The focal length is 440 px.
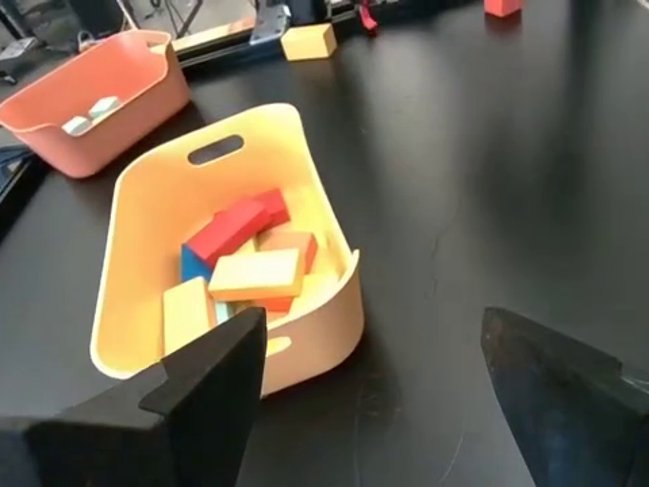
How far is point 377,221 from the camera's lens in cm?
33.4

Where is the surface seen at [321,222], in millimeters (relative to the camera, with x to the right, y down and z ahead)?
(-2, -16, 337)

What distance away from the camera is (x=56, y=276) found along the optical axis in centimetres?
40.3

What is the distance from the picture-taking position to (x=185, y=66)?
62.9 cm

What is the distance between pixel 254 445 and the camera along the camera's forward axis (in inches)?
9.59

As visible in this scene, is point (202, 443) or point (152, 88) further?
point (152, 88)

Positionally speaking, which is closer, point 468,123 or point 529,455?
point 529,455

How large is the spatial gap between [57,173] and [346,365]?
473mm

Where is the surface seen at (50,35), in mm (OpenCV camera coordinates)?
(-2389, -1813, 3870)

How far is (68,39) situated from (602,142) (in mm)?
4436

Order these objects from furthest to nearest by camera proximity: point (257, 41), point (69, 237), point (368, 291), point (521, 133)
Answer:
point (257, 41)
point (69, 237)
point (521, 133)
point (368, 291)

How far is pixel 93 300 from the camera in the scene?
368mm

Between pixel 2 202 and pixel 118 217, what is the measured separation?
31.0 cm

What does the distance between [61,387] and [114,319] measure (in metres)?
0.117

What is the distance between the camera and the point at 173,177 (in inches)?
13.99

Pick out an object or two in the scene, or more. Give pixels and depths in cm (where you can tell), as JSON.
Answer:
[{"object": "orange bin", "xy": [89, 88], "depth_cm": 60.6}, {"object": "red block", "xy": [502, 7]}, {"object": "yellow bin", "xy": [225, 272], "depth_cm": 29.6}, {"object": "yellow block", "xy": [308, 41], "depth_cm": 54.2}]

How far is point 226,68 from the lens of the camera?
24.04 inches

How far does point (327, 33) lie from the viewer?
54.3 centimetres
